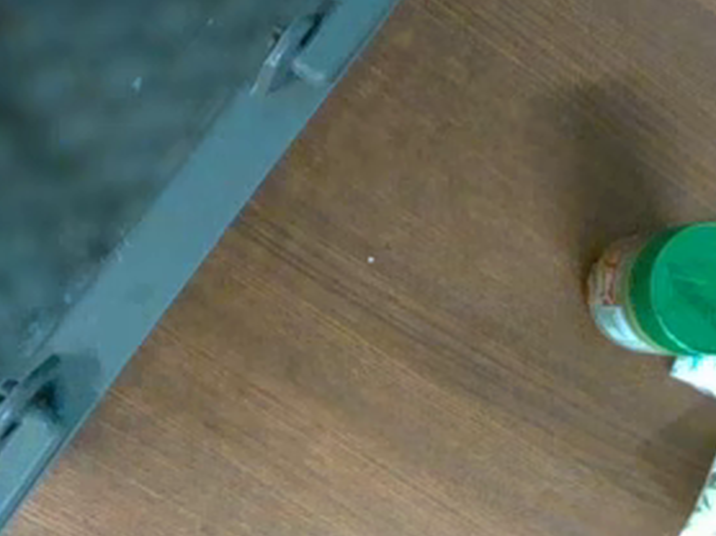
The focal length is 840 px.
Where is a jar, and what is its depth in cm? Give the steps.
Pixel: (678, 282)
Opposite edges: (681, 228), (681, 354)
Size in pixels = 354 - 228 = 126 px
Real size ≈ 6.1 cm
Distance = focal length * real size / size in pixels = 840 * 6.1 / 126 = 40.7 cm
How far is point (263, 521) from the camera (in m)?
0.449
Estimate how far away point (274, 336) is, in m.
0.454
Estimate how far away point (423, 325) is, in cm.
46.8
